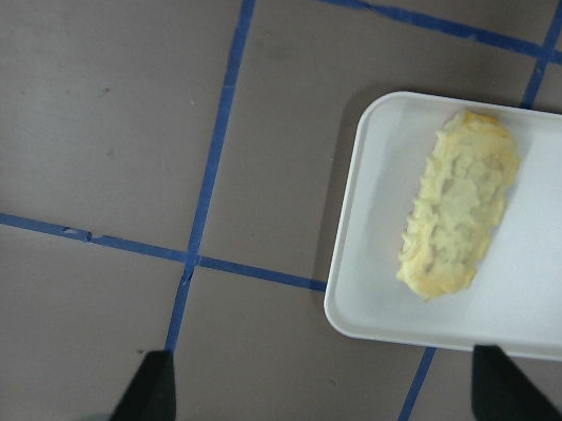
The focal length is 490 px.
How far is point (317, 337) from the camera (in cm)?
45.4
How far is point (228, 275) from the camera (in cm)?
43.5
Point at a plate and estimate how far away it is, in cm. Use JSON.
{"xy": [540, 300], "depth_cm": 44.6}
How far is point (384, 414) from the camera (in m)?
0.48
